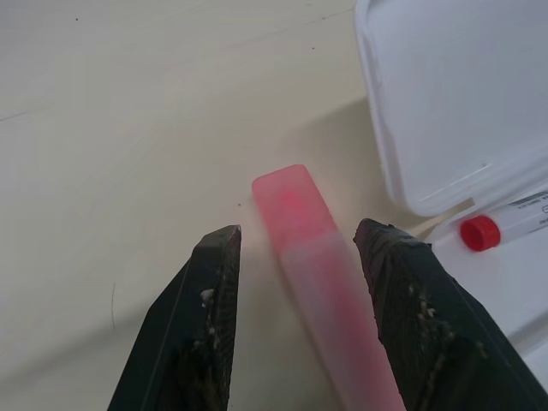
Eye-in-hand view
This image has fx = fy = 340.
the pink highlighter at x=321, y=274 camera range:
12.9 centimeters
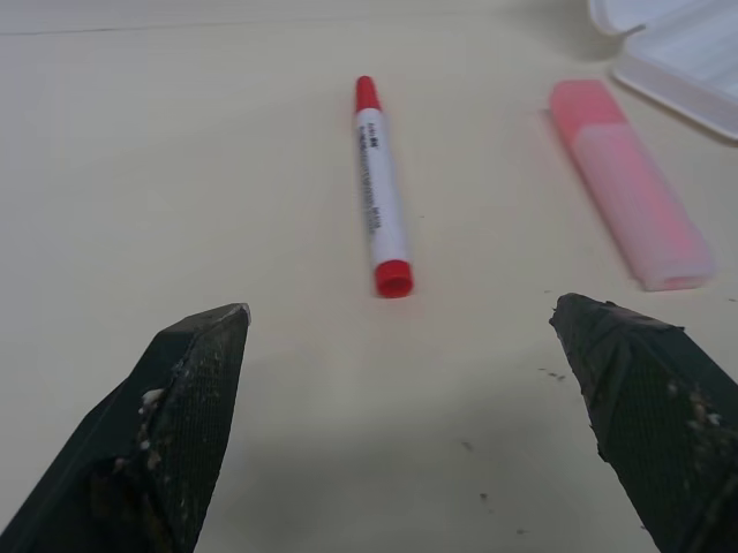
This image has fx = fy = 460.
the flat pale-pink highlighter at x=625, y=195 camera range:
17.8 centimeters
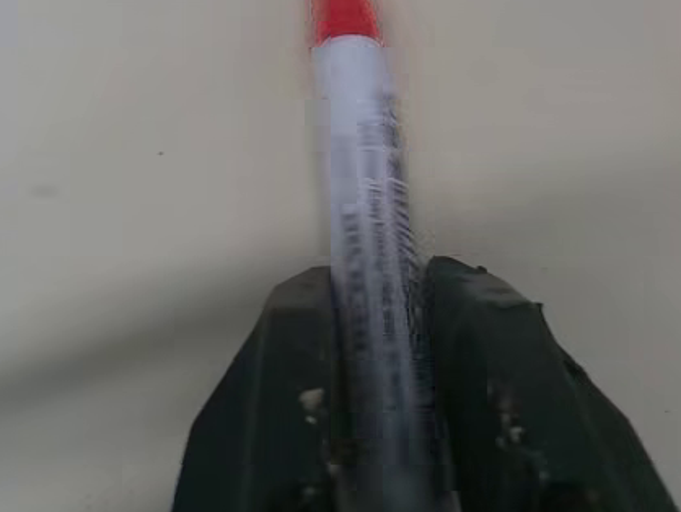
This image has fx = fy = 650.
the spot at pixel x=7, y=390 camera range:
9.8 centimeters
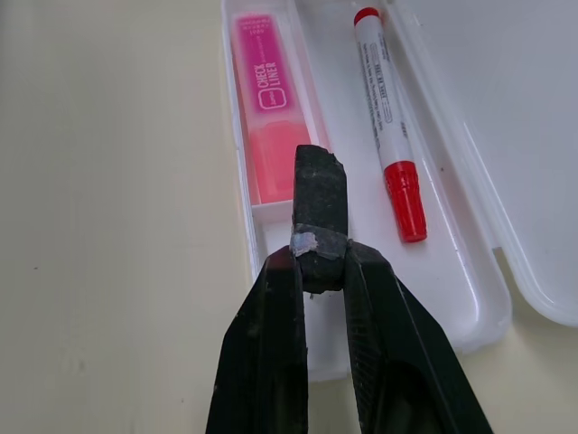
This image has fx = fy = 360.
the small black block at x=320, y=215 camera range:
9.9 centimeters
